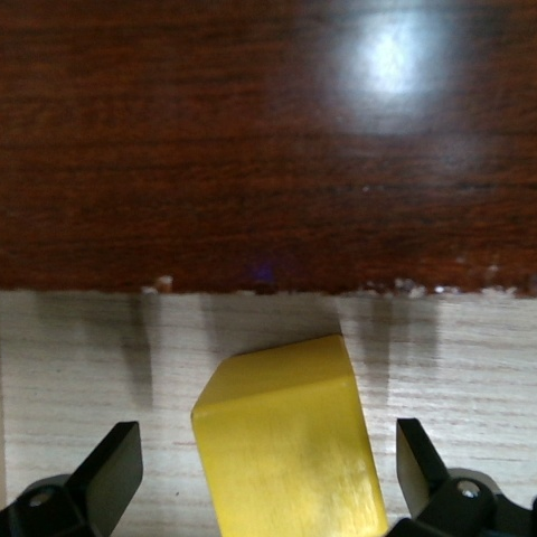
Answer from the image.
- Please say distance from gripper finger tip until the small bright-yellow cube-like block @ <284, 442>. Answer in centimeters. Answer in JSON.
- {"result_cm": 4.4}
